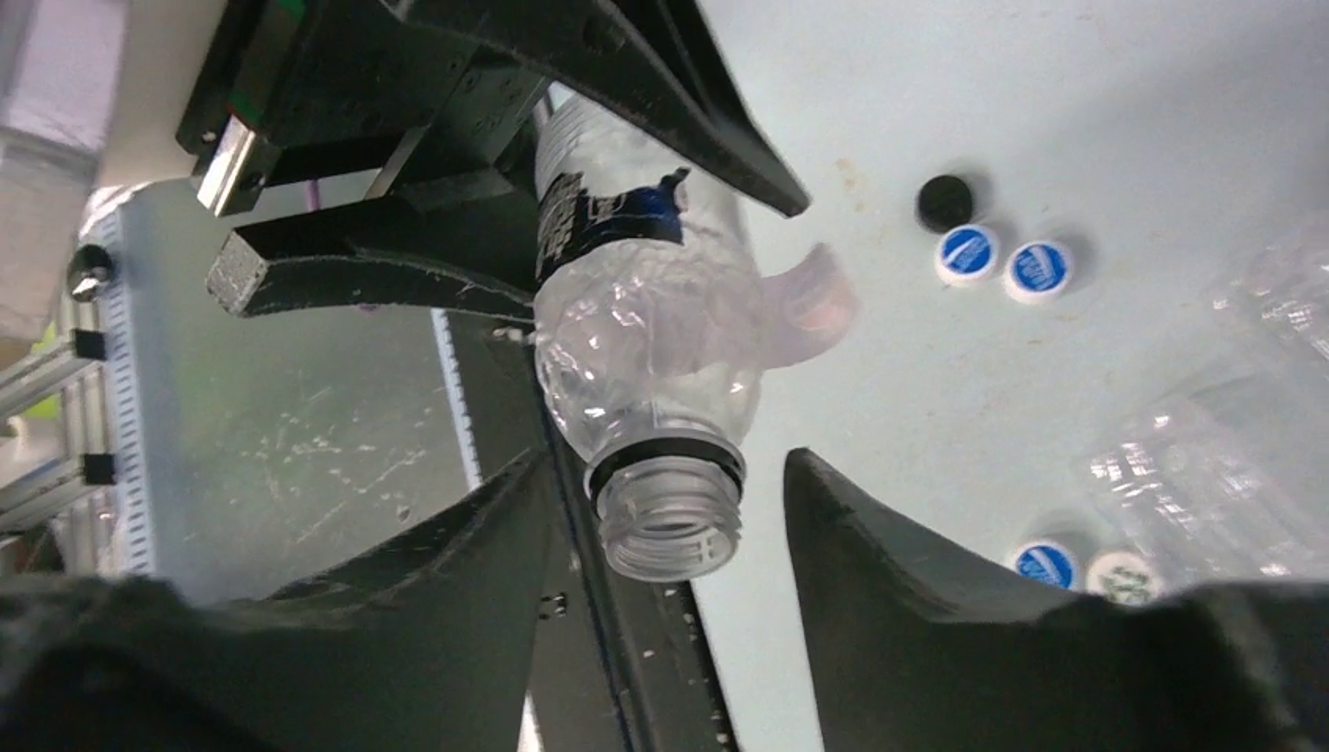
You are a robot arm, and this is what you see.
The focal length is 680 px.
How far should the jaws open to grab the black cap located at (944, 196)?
2.9 centimetres
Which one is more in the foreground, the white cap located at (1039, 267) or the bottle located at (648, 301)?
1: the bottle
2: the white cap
1
